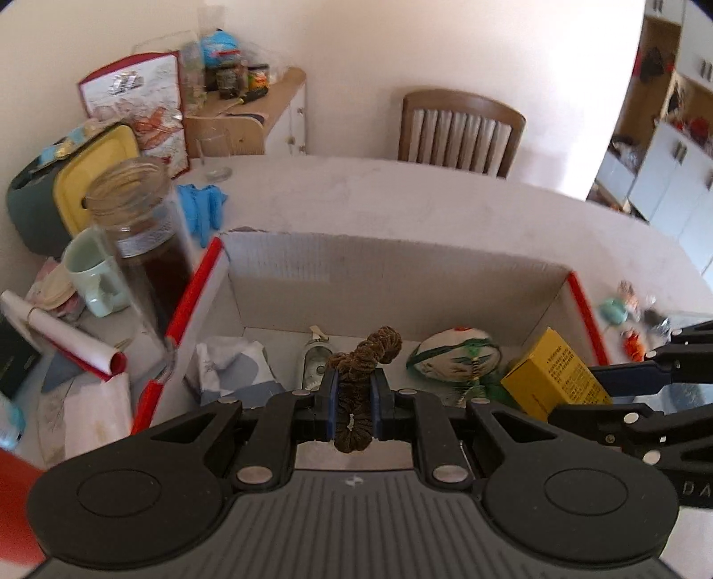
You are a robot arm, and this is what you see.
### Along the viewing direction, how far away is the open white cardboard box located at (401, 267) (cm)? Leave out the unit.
24.1

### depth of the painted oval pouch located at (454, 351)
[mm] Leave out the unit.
229

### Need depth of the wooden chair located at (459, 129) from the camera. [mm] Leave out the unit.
1037

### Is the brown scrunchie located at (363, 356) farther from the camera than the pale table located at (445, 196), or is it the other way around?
pale table

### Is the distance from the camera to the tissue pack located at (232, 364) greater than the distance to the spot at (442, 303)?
No.

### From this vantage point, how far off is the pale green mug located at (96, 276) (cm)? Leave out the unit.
23.9

